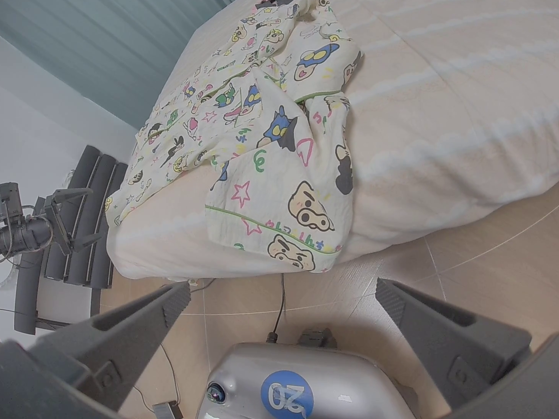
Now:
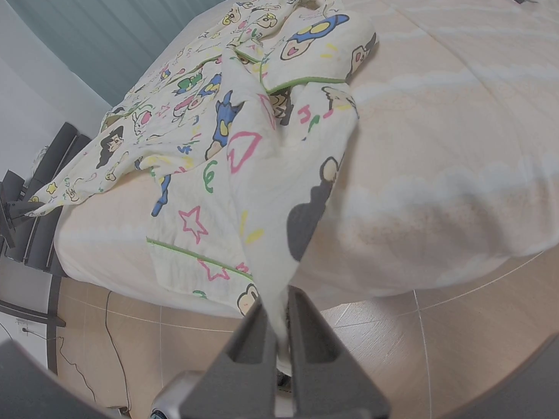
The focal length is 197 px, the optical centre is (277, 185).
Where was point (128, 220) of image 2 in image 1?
[194, 210]
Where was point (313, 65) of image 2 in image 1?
[318, 84]
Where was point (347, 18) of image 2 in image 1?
[338, 46]
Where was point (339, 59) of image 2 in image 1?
[335, 77]
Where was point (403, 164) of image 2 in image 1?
[382, 143]
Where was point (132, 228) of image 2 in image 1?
[198, 215]
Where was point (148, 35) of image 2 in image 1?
[153, 53]
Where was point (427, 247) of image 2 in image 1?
[407, 194]
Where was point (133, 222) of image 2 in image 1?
[198, 210]
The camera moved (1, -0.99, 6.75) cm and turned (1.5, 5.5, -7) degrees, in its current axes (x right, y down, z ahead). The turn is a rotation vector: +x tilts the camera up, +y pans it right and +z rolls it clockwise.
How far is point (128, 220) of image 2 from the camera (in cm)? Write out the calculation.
In image 1: (194, 210)
Lens distortion: too large to triangulate
Estimated depth ~ 15.8 cm
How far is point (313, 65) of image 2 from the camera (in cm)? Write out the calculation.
In image 1: (318, 84)
Lens distortion: too large to triangulate
Estimated depth ~ 11.1 cm
